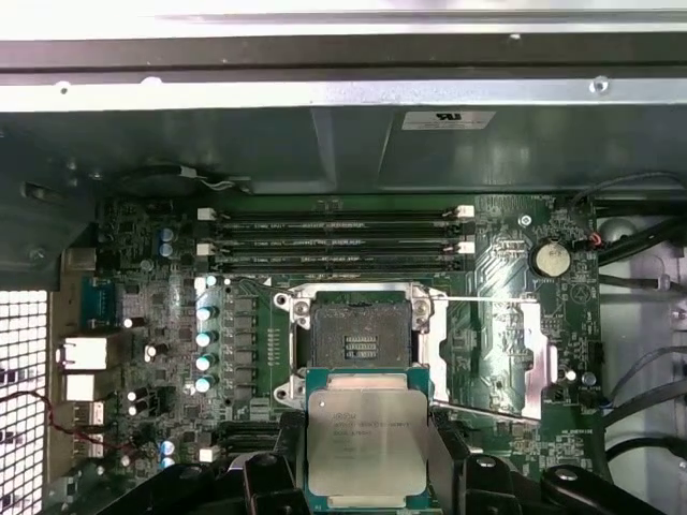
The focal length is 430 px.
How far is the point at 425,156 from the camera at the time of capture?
19.0cm

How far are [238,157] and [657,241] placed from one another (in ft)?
0.831

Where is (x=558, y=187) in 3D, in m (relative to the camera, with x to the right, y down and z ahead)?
(0.127, -0.044, 0.247)

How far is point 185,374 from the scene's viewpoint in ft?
0.831

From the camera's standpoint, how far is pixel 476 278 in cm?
25.4

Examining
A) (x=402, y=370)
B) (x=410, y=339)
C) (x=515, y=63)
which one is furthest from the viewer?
(x=410, y=339)

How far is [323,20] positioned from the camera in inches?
4.27

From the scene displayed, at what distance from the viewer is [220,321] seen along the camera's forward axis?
25.4 centimetres

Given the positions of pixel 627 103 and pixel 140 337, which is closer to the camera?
pixel 627 103

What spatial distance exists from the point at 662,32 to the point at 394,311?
17.5cm

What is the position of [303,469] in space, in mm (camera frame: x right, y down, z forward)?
(-13, 70, 144)

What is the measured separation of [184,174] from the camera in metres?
0.214

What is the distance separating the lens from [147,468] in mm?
250

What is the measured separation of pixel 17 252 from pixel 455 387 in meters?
0.232

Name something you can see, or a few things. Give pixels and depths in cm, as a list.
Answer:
- cpu (367, 442): 15.2 cm
- green motherboard (141, 311): 25.6 cm

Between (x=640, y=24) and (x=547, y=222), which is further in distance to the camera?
(x=547, y=222)

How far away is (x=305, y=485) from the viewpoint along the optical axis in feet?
0.500

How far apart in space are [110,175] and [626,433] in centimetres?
33.1
